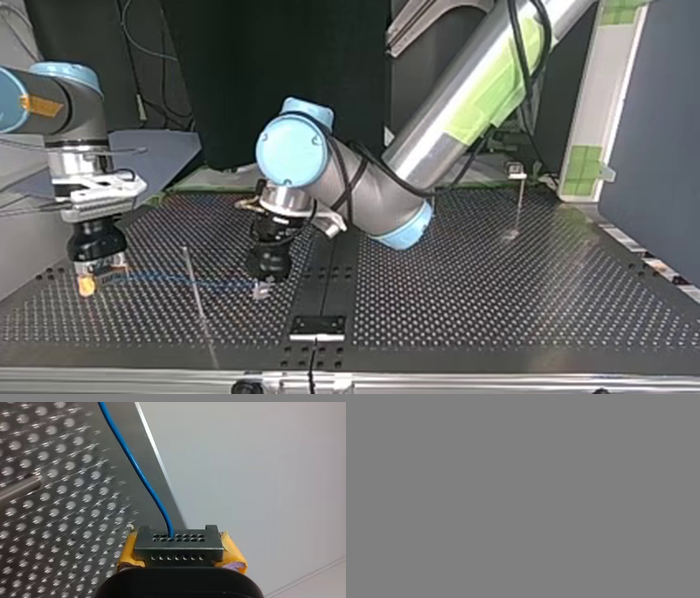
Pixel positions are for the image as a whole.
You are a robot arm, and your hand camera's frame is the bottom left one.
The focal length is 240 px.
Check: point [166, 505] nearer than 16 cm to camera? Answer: nope
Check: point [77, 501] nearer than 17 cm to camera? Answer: nope
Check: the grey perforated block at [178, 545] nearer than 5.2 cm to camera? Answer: nope
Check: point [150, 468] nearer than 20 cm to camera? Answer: nope
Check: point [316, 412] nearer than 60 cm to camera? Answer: yep
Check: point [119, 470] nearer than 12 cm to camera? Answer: nope
